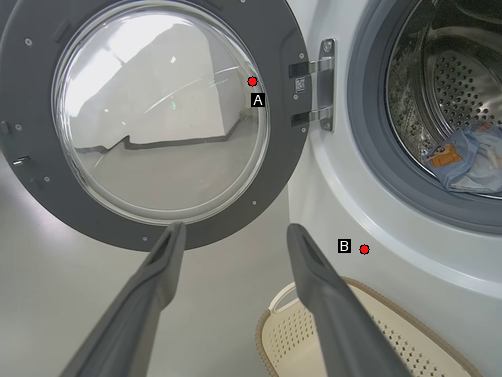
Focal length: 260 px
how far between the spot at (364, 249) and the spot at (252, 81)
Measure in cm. 33.8
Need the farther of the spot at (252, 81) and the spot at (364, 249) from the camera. spot at (364, 249)
